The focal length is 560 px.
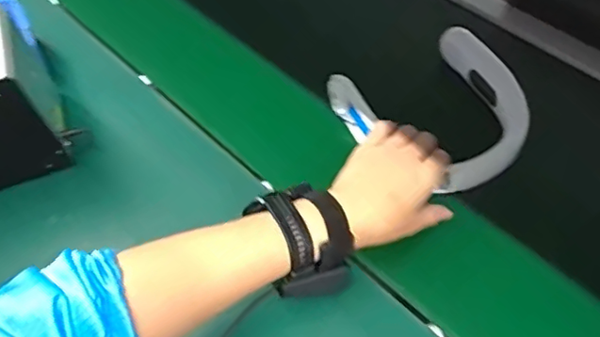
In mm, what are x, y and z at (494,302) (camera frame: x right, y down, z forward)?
(226, 155, 626)

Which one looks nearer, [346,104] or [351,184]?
[351,184]

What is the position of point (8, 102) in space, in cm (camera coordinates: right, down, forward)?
(-29.5, -6.7, 59.7)

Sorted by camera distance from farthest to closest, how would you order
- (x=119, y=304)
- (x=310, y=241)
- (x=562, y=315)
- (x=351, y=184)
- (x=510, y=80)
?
1. (x=510, y=80)
2. (x=562, y=315)
3. (x=351, y=184)
4. (x=310, y=241)
5. (x=119, y=304)

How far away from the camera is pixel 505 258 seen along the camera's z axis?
0.633 meters

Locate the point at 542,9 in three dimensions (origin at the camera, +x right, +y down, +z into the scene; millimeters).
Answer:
(375, -244, 846)

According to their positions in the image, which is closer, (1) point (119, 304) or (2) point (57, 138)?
(1) point (119, 304)

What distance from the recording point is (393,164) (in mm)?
536

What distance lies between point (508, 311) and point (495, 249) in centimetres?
7.1

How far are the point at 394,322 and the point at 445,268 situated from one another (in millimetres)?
252

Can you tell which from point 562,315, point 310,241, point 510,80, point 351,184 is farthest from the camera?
point 510,80

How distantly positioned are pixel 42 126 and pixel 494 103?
51.7 cm

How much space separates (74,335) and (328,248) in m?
0.212

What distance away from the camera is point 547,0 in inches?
32.75

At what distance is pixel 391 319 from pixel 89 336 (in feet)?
1.936

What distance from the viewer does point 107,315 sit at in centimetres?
38.9

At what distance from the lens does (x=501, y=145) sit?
0.619 meters

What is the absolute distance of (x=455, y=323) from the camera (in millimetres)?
640

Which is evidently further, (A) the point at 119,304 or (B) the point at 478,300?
(B) the point at 478,300

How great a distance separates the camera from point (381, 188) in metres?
0.510

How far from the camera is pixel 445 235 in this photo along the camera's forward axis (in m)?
0.662

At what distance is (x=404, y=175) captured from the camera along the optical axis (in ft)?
1.726

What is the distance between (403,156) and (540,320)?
24.5 centimetres
